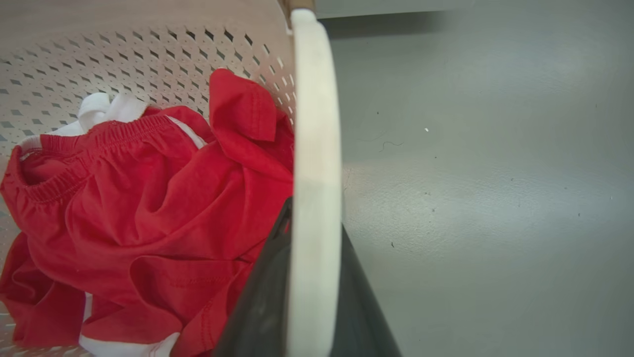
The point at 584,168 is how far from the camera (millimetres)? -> 193 millimetres
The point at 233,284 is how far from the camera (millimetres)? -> 150 millimetres
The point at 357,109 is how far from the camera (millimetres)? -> 222 millimetres
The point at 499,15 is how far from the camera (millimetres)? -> 221 millimetres
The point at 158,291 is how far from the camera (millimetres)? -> 147 millimetres
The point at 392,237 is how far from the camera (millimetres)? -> 203 millimetres
